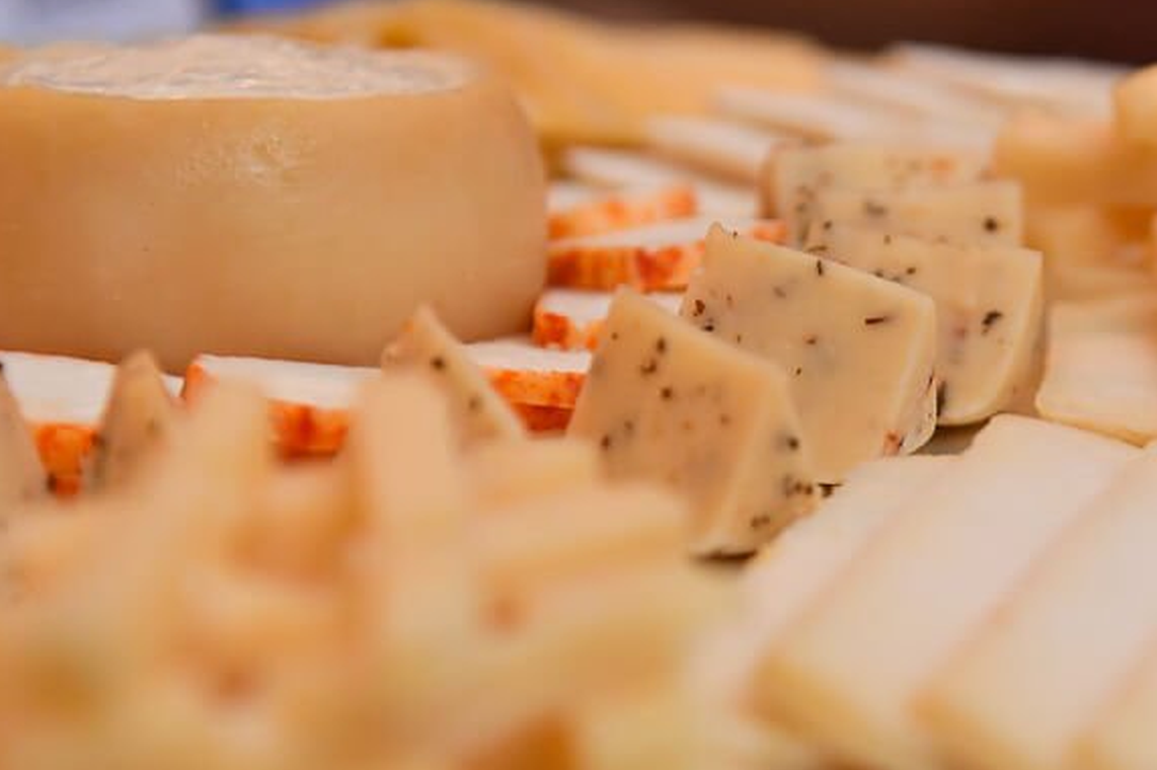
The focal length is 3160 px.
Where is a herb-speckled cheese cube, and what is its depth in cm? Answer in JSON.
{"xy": [698, 426], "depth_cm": 40.1}
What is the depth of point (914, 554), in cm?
37.2
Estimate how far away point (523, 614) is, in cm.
31.3
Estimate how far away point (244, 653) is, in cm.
30.9
